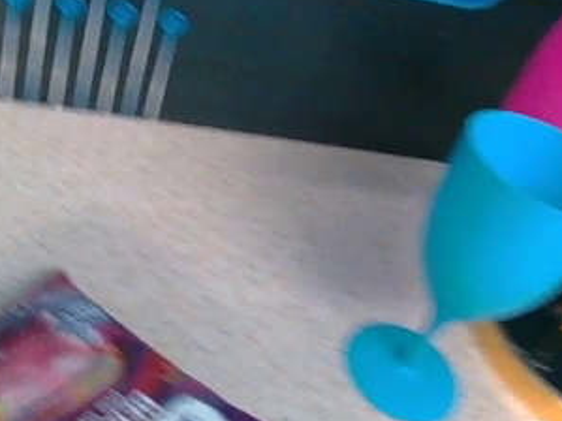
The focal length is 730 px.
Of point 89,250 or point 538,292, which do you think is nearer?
point 538,292

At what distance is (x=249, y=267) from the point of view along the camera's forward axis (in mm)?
482

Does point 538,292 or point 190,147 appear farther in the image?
point 190,147

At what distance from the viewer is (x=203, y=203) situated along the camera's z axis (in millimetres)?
517

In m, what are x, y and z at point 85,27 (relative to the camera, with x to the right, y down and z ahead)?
(-0.140, -0.131, 0.512)

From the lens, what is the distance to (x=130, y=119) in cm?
56.6

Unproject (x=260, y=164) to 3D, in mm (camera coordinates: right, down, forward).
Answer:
(-17, -36, 576)

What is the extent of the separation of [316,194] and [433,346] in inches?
5.93

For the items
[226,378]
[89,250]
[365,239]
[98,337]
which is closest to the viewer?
[98,337]

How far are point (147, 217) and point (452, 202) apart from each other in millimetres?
214

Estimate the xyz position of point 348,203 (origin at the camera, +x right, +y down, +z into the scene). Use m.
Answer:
(0.051, -0.005, 0.573)

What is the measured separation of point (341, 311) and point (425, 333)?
6.0 cm

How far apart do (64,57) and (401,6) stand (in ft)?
0.83

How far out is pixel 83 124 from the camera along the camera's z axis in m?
0.54

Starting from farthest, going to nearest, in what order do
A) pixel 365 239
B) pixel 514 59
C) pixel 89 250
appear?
pixel 514 59, pixel 365 239, pixel 89 250

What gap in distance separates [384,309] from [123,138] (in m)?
0.23

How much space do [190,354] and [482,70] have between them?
1.158 ft

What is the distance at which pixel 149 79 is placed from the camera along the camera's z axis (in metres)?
0.55

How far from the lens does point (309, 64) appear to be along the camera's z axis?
22.54 inches

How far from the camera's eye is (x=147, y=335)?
16.26 inches

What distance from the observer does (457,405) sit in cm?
45.1

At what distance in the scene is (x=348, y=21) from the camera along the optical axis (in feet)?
1.82

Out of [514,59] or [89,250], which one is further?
[514,59]
